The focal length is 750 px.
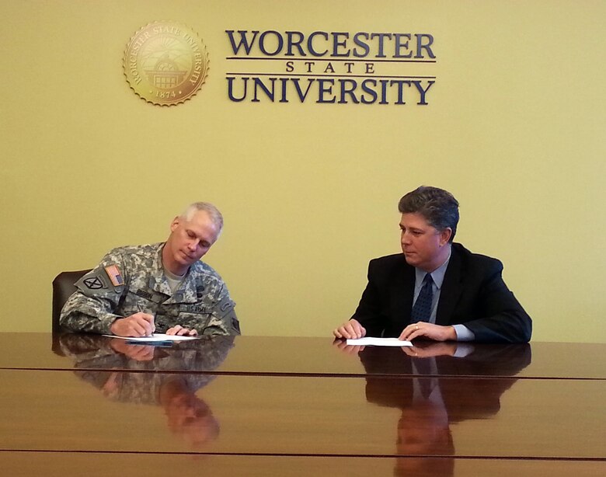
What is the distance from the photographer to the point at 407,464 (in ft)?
4.07

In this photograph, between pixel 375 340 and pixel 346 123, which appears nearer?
pixel 375 340

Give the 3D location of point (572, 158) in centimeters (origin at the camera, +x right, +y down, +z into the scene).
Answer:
(146, -43, 406)

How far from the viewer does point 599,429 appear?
151 centimetres

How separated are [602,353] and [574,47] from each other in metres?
2.04

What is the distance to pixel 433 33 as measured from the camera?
4023 mm

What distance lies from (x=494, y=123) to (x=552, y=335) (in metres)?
1.19

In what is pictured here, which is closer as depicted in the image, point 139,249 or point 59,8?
point 139,249

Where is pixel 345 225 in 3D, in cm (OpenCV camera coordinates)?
(23, -7, 405)

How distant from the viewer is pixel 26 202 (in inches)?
161

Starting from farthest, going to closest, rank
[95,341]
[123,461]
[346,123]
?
[346,123], [95,341], [123,461]

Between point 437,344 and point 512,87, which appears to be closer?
point 437,344

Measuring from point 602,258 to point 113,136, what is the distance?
2.73m

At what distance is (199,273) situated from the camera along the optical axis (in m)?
3.40

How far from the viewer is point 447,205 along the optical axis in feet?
10.6

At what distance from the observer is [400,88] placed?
4.03m

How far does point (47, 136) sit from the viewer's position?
4.07 m

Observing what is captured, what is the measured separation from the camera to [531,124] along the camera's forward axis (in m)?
4.06

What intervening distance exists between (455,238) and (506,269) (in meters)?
0.33

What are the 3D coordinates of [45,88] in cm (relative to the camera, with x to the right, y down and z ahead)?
(-140, -81, 407)

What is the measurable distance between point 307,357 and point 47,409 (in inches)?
39.0

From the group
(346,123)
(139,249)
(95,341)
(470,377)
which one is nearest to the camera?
(470,377)

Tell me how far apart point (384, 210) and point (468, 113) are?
69 centimetres
